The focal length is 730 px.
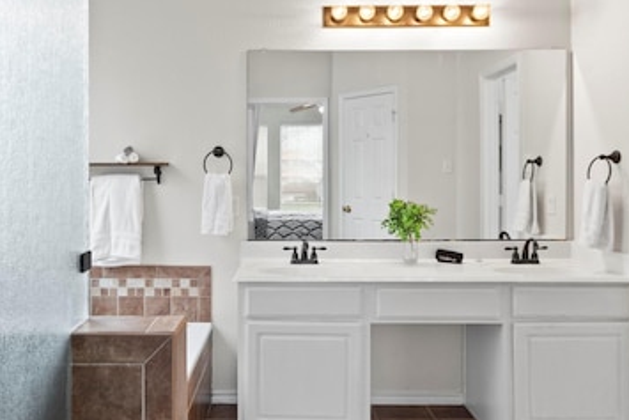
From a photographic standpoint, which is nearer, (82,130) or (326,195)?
(82,130)

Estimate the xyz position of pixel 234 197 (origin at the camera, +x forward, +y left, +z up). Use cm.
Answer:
(377, 41, 7)

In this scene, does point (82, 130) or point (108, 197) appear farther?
point (108, 197)

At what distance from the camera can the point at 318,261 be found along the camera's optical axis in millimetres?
3697

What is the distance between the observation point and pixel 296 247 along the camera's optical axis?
3.75 metres

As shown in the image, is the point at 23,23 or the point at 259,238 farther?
the point at 259,238

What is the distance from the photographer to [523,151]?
148 inches

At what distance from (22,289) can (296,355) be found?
6.28 feet

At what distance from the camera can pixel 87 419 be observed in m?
1.69

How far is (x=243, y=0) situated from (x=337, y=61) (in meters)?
0.58

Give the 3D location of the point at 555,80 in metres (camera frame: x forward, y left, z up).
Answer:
(3.78, -1.23, 0.66)

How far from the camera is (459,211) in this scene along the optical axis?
379 cm

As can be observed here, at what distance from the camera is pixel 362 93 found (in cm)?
375

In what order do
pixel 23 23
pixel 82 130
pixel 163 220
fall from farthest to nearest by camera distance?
1. pixel 163 220
2. pixel 82 130
3. pixel 23 23

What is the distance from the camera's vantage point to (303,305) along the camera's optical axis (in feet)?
10.5

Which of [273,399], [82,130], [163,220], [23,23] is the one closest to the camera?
[23,23]

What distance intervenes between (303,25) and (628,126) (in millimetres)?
1617

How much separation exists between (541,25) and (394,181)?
1.11 m

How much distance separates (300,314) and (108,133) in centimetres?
141

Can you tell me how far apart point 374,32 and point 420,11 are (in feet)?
0.83

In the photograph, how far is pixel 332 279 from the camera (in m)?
3.19

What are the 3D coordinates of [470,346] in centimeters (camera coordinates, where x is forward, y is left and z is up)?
(380, -79, -69)

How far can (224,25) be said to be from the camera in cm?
373
